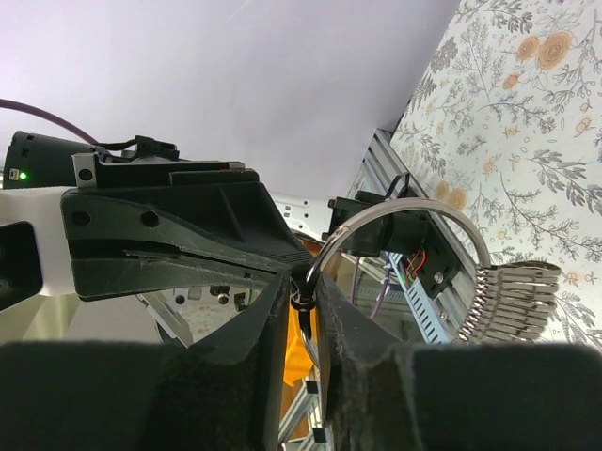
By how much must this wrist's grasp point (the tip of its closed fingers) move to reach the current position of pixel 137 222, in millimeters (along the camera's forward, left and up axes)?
(24, 78, 22)

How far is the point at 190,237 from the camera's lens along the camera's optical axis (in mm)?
169

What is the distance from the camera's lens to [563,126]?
0.370 metres

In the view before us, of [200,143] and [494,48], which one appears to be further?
[200,143]

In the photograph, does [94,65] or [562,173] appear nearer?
[562,173]

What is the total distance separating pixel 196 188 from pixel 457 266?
1.261 feet

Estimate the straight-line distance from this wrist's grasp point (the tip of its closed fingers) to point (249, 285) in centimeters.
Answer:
3.0

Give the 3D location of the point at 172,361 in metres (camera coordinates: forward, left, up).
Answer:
(0.033, 0.012, -0.012)

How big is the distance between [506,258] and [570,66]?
0.210m

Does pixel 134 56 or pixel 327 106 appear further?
pixel 327 106

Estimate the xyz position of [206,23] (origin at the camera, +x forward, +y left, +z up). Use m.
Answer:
(0.616, 0.165, 0.348)

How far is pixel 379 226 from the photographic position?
494mm

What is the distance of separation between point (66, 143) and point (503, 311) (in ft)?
0.917

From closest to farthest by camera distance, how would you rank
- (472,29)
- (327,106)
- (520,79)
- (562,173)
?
(562,173)
(520,79)
(472,29)
(327,106)

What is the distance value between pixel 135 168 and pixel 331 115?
0.599 m

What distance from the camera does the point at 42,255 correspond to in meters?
0.190

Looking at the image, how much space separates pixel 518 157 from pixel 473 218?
0.090 metres

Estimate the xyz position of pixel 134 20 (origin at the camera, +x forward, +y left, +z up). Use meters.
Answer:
(0.600, 0.279, 0.346)

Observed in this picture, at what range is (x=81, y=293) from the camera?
183mm

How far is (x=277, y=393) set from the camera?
92 millimetres

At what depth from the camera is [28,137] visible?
0.237 m

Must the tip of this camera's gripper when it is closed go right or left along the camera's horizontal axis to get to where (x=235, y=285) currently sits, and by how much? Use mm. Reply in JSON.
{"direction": "left", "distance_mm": 31}

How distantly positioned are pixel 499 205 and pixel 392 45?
0.398 meters

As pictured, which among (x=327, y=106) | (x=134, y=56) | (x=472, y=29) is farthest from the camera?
(x=327, y=106)

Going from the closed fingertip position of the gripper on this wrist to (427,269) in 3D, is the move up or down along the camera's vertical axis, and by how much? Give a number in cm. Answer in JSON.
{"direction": "down", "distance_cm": 3.8}

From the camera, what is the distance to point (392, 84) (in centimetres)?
71.7

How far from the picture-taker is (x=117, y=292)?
18.6 centimetres
